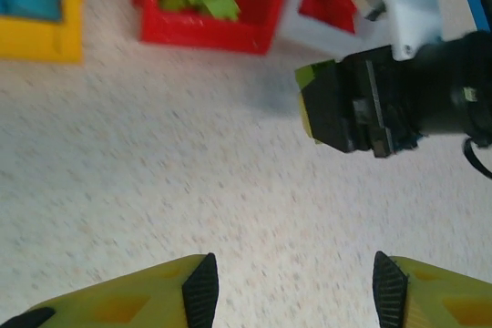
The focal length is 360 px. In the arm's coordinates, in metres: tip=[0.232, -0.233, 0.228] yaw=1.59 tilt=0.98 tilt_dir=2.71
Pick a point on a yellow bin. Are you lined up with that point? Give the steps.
Yellow bin: pixel (36, 39)
Spot straight below the gripper: (142, 277)
Error right in the picture ≈ -0.099 m
Error up in the picture ≈ 0.151 m
Picture right, in the arm's axes = (cos(yaw), sin(yaw)) = (cos(1.59), sin(1.59)) = (-0.019, 1.000)
Picture up, in the arm's axes = (-sin(yaw), cos(yaw)) = (-1.000, -0.019)
Move = error right * picture right + error up * picture up = -0.099 * (-0.019, 1.000) + 0.151 * (-1.000, -0.019) = (-0.149, -0.102) m
New position = tip + move = (0.232, -0.233) + (-0.149, -0.102) = (0.083, -0.335) m
Length of the move = sqrt((-0.149)^2 + (-0.102)^2) = 0.181 m
Lined up (within 0.02 m)? 0.181 >= 0.02, so no
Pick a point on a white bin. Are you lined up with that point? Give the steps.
White bin: pixel (293, 3)
Spot straight below the gripper: (142, 277)
Error right in the picture ≈ 0.093 m
Error up in the picture ≈ 0.256 m
Picture right, in the arm's axes = (cos(yaw), sin(yaw)) = (cos(1.59), sin(1.59)) = (-0.019, 1.000)
Picture up, in the arm's axes = (-sin(yaw), cos(yaw)) = (-1.000, -0.019)
Move = error right * picture right + error up * picture up = 0.093 * (-0.019, 1.000) + 0.256 * (-1.000, -0.019) = (-0.258, 0.088) m
New position = tip + move = (0.232, -0.233) + (-0.258, 0.088) = (-0.026, -0.145) m
Length of the move = sqrt((-0.258)^2 + 0.088^2) = 0.273 m
Lined up (within 0.02 m)? 0.273 >= 0.02, so no
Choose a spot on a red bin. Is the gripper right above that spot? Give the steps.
Red bin: pixel (200, 28)
Spot straight below the gripper: (142, 277)
Error right in the picture ≈ 0.010 m
Error up in the picture ≈ 0.203 m
Picture right, in the arm's axes = (cos(yaw), sin(yaw)) = (cos(1.59), sin(1.59)) = (-0.019, 1.000)
Picture up, in the arm's axes = (-sin(yaw), cos(yaw)) = (-1.000, -0.019)
Move = error right * picture right + error up * picture up = 0.010 * (-0.019, 1.000) + 0.203 * (-1.000, -0.019) = (-0.203, 0.006) m
New position = tip + move = (0.232, -0.233) + (-0.203, 0.006) = (0.029, -0.227) m
Length of the move = sqrt((-0.203)^2 + 0.006^2) = 0.203 m
Lined up (within 0.02 m)? 0.203 >= 0.02, so no
